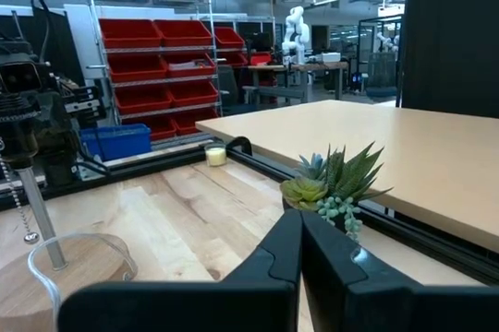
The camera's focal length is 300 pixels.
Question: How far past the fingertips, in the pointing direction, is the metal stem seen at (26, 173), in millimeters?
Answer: 175 millimeters

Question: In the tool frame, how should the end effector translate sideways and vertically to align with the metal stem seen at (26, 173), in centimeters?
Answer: Left: 25.2 centimeters / down: 5.3 centimeters

